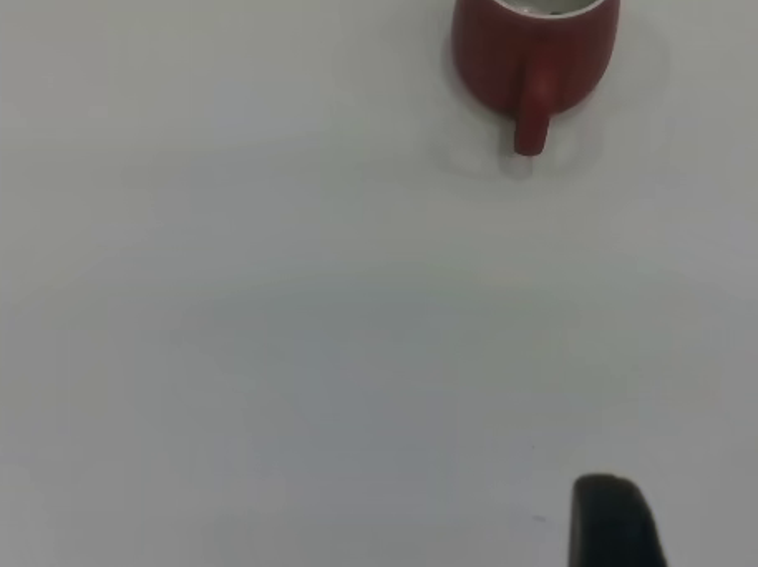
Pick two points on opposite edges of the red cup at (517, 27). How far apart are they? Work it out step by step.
Physical span ~ 8.9 cm
Opposite edges: (452, 14), (612, 46)
Apparent span = sqrt((612 - 452)**2 + (46 - 14)**2) = 163 px
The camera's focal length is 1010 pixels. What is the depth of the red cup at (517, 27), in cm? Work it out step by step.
Distance from the camera = focal length * physical span / apparent span = 1010 * 8.9 / 163 = 55.1 cm
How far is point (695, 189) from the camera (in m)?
0.577
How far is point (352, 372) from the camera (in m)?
0.529
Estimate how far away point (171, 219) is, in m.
0.560
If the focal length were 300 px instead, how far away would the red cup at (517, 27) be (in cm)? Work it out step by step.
Distance from the camera = focal length * physical span / apparent span = 300 * 8.9 / 163 = 16.4 cm
